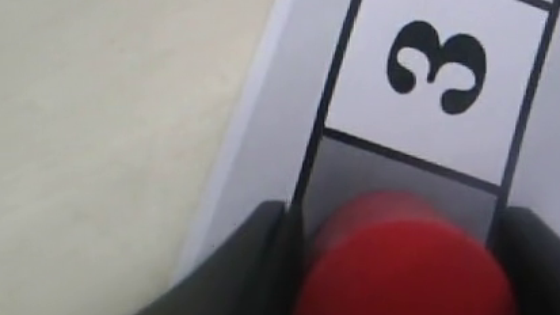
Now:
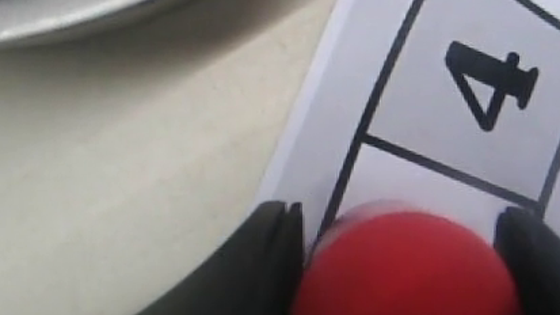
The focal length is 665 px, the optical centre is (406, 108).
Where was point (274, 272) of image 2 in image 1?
on the gripper
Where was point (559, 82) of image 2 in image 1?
out of view
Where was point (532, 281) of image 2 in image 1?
on the gripper
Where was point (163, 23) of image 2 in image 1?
out of view
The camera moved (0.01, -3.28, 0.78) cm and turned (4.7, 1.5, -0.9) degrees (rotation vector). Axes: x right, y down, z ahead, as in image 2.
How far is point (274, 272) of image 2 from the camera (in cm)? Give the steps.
In image 1: it moves with the camera, so can't triangulate
Estimated depth ≈ 9.4 cm
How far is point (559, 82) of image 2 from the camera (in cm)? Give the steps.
In image 1: out of view, so can't triangulate
Estimated depth ≈ 15.6 cm
